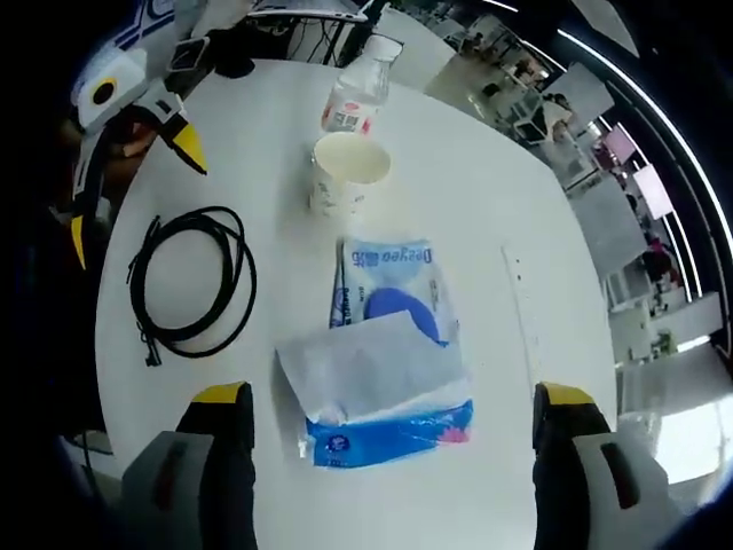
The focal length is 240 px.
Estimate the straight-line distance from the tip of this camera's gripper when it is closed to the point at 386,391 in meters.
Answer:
0.035

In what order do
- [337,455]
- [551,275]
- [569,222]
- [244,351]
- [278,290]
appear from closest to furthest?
[337,455], [244,351], [278,290], [551,275], [569,222]

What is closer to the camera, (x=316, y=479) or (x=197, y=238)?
(x=316, y=479)

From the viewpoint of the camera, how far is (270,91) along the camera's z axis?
0.289 metres

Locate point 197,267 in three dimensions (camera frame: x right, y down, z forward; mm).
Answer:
(-183, -11, 178)

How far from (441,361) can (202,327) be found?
0.200m

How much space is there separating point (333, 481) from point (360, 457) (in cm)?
6.1

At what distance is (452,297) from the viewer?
0.297 m

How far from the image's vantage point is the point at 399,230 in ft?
0.967

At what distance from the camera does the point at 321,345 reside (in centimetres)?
18.3

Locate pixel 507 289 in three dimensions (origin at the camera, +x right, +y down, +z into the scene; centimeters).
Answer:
(18.6, 1.7, 35.3)

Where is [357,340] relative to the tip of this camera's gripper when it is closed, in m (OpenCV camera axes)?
(-0.038, -0.004, 0.068)

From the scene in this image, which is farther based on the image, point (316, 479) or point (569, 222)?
point (569, 222)

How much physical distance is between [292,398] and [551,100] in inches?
143.67

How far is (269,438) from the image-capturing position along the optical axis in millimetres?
159

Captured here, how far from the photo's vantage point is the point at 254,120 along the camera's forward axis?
0.842ft

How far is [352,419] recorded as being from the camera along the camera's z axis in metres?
0.135

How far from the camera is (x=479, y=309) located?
310mm

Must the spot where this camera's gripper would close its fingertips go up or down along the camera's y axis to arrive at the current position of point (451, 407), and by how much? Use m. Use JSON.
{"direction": "down", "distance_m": 0.043}

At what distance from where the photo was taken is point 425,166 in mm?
367

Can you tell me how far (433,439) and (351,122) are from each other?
0.300 m

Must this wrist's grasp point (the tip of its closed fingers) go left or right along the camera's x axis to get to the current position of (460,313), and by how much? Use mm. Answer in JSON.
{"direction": "right", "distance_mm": 78}

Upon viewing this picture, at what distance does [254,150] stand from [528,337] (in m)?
0.484

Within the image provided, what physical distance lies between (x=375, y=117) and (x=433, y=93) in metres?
2.929

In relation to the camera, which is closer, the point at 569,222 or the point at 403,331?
the point at 403,331

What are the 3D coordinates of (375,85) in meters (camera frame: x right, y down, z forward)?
(-0.014, -0.181, 0.174)

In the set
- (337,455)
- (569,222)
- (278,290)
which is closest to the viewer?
(337,455)
